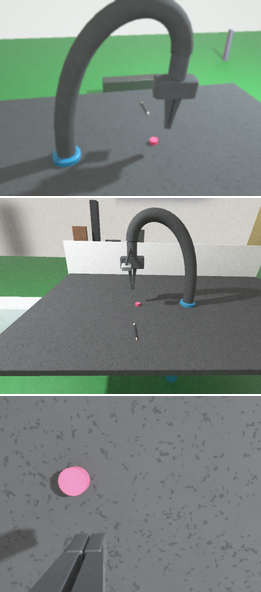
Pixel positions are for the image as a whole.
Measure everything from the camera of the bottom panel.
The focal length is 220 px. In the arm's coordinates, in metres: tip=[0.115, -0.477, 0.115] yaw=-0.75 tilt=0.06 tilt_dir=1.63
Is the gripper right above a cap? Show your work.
Cap: pixel (74, 480)
Going straight down, the gripper lands at: (110, 508)
Gap right in the image ≈ -0.032 m
Gap up in the image ≈ 0.033 m
Image right, in the arm's axes = (cos(yaw), sin(yaw)) = (cos(-0.75), sin(-0.75)) = (0.732, -0.682)
Image up, in the arm's axes = (-sin(yaw), cos(yaw)) = (0.682, 0.732)
Move = gap right × image right + gap up × image up = -0.032 × (0.732, -0.682) + 0.033 × (0.682, 0.732) = (-0.001, 0.046) m
New position = tip + move = (0.115, -0.477) + (-0.001, 0.046) = (0.114, -0.431) m
Length of the move = √((-0.001)² + 0.046²) = 0.046 m
Lined up (within 0.02 m)? 0.046 ≥ 0.02, so no
